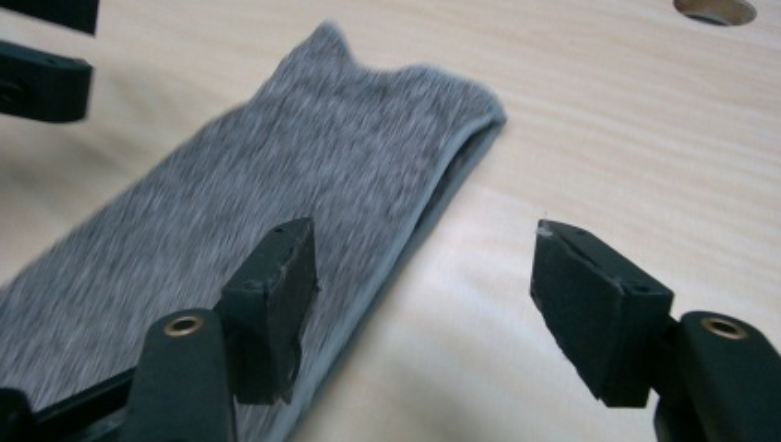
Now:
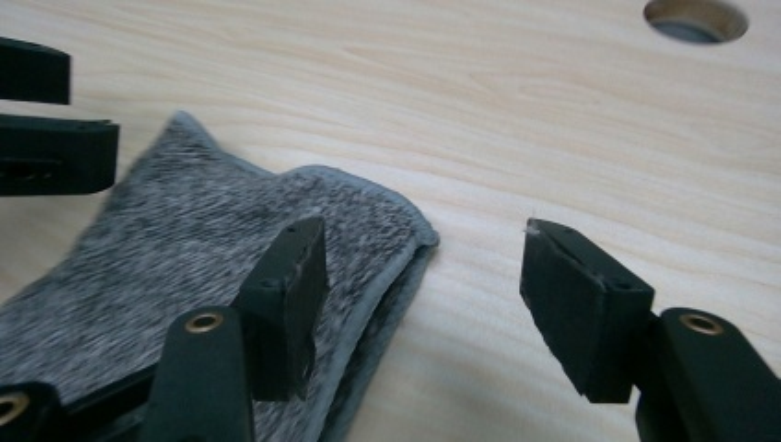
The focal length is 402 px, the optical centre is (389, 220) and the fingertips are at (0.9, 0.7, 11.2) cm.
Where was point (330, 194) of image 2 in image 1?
[432, 82]
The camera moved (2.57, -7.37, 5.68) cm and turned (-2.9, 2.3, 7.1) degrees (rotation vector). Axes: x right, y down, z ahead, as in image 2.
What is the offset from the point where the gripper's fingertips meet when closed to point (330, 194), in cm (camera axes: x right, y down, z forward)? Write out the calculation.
Match in image 1: (432, 82)
Lens distortion: small
With the camera's turn undone = (432, 82) rotated by (2.9, -2.3, -7.1) degrees = (398, 56)
Parallax in y = 56 - 194 = -138 px
Pixels from centre = 56 - 220 = -164 px
Depth = (focal length × move down - pixels from centre × move ahead) / parallax = (402 × (-7.37) - (-164) × 5.68) / (-138) = (-2962.74 - (-931.52)) / (-138) = -2031.22 / (-138) = 14.7 cm
Right of the camera = (x - centre x) × depth / focal length = (330 - 389) × 14.7 / 402 = -2.2 cm
Down from the camera = (y - centre y) × depth / focal length = (194 - 220) × 14.7 / 402 = -1.0 cm
From the fingertips = (right, down, depth) - fingertips = (-2.2, -1.0, 14.7) - (0.9, 0.7, 11.2) = (-3.1, -1.7, 3.5) cm
Between the fingers? no
